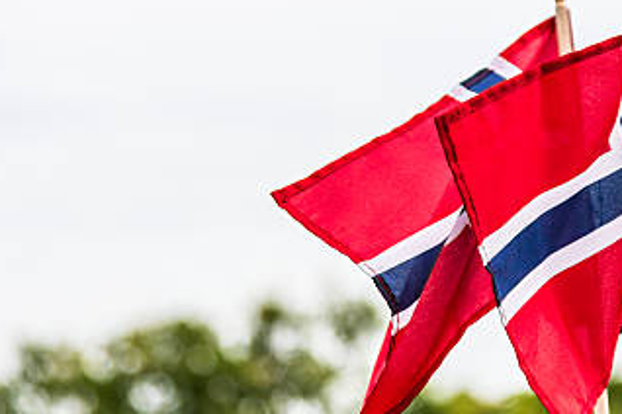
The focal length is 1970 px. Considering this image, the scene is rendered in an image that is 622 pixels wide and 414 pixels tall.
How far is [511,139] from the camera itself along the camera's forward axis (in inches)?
307

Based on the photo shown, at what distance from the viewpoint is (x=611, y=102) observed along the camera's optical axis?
7.86m

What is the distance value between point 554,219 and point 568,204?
0.28ft

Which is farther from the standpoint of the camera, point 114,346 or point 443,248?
point 114,346

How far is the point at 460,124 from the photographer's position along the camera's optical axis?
7725 millimetres

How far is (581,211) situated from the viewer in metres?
7.90

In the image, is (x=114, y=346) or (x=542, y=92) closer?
(x=542, y=92)

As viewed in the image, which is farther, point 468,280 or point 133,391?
point 133,391

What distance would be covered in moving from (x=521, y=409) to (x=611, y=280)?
43.2m

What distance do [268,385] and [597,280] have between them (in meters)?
48.4

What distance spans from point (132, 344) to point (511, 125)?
163ft

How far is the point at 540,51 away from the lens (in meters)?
8.98

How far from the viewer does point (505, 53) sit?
353 inches

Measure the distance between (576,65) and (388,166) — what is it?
1.22 meters

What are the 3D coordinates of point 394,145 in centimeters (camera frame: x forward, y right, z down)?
(876, 37, -27)

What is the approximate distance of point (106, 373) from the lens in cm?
5665

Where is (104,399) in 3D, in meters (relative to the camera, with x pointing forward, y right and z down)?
(56.11, -5.85, 5.46)

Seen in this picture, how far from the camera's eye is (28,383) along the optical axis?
5680cm

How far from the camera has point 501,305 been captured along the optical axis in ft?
25.3

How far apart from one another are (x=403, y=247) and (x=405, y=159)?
43cm

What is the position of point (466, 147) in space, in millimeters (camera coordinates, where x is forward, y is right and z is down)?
(7739, 613, -235)
